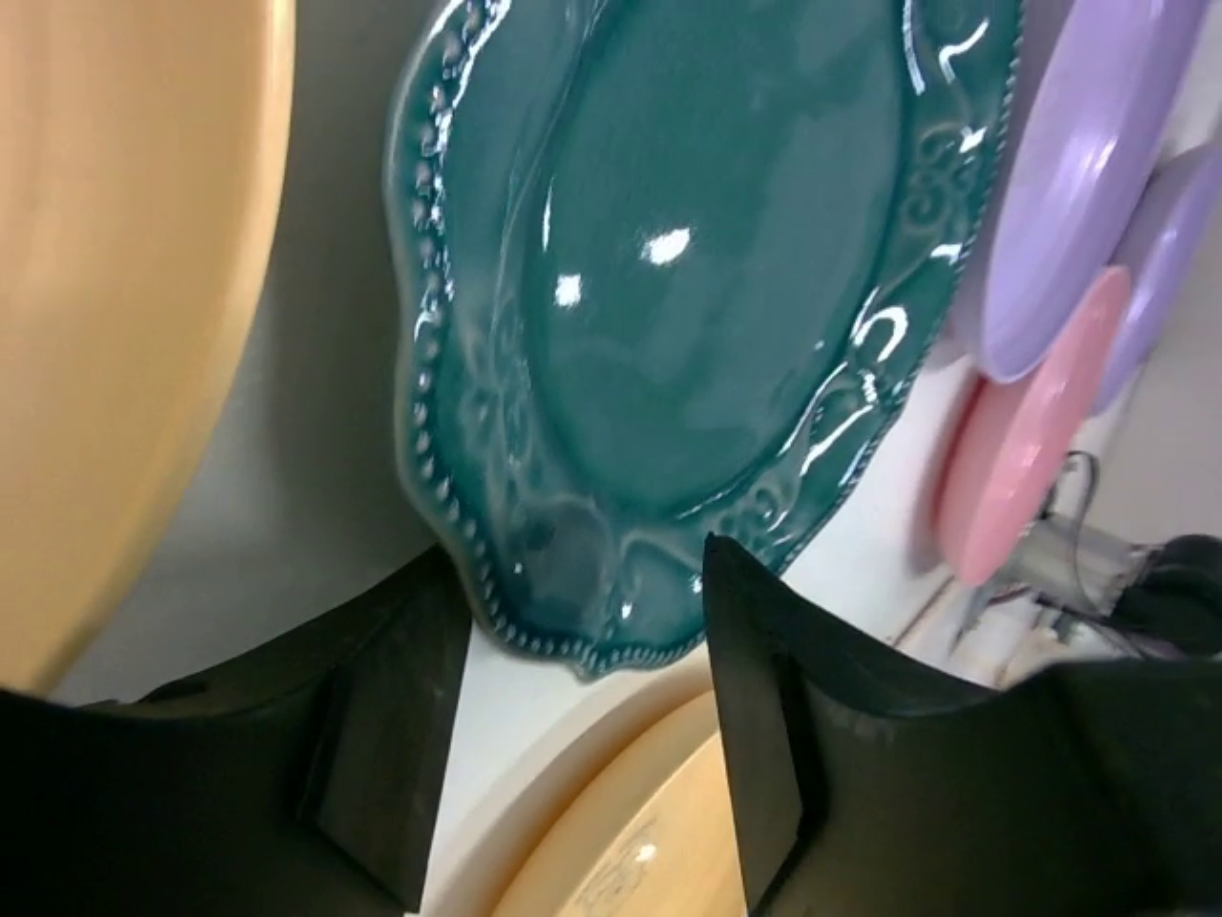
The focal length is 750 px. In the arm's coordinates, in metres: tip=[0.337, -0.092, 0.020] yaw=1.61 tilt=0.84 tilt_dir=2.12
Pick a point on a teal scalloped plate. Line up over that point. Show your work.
Teal scalloped plate: pixel (684, 220)
Going straight down, the gripper lands at: (580, 550)
Gap right in the picture ≈ 0.036 m
Gap up in the picture ≈ 0.058 m
Picture right, in the arm's axes = (cos(yaw), sin(yaw)) = (cos(1.61), sin(1.61)) = (-0.039, 0.999)
Picture up, in the arm's axes = (-sin(yaw), cos(yaw)) = (-0.999, -0.039)
Move = gap right × picture right + gap up × picture up = 0.036 × (-0.039, 0.999) + 0.058 × (-0.999, -0.039) = (-0.059, 0.034) m
Target = tip + move = (0.337, -0.092) + (-0.059, 0.034) = (0.278, -0.058) m
Distance to move = √((-0.059)² + 0.034²) = 0.068 m
Lined up before moving (within 0.02 m)? 0.068 ≥ 0.02, so no
